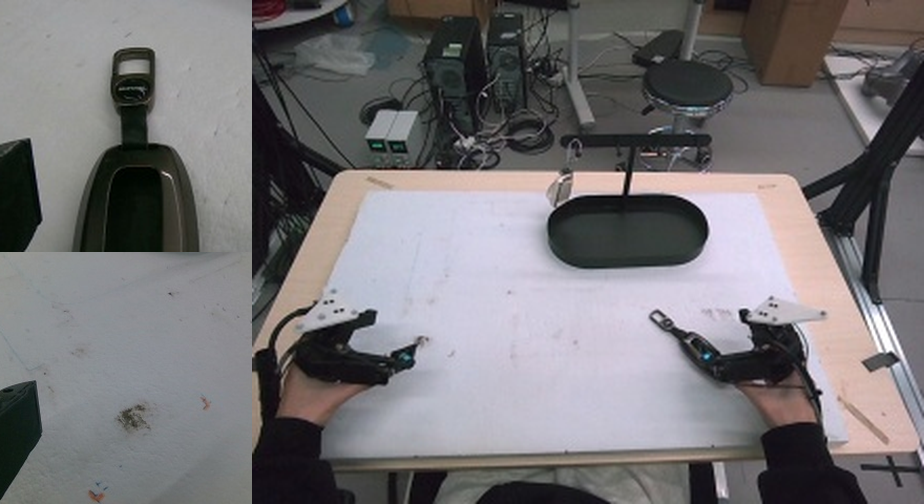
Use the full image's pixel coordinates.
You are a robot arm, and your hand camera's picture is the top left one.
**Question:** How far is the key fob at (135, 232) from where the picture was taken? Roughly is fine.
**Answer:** 5 inches.

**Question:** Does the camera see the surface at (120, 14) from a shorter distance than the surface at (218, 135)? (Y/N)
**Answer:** N.

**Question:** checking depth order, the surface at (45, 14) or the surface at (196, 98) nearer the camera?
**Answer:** The surface at (196, 98).

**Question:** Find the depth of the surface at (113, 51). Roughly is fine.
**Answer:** 8 inches.

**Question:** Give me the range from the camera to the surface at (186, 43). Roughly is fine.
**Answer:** 8 inches.

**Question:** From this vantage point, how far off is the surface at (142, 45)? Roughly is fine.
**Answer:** 8 inches.

